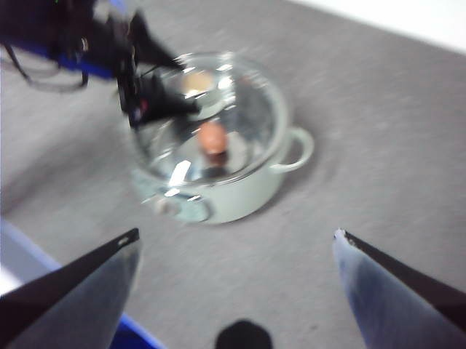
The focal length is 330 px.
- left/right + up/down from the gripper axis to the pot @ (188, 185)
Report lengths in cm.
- Left: 6.1 cm; down: 8.5 cm
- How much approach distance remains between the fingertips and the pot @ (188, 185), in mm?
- About 252 mm
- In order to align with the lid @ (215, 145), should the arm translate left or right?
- Left
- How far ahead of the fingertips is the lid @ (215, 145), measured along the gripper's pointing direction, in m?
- About 0.366 m
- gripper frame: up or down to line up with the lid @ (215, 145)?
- Down
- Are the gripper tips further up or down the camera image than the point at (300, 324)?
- Up
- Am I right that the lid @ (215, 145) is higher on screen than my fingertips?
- Yes
